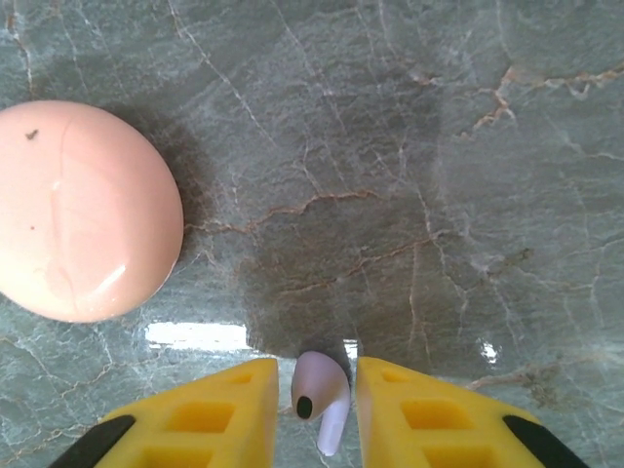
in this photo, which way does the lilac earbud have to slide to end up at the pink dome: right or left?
left

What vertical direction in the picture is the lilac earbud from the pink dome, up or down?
down

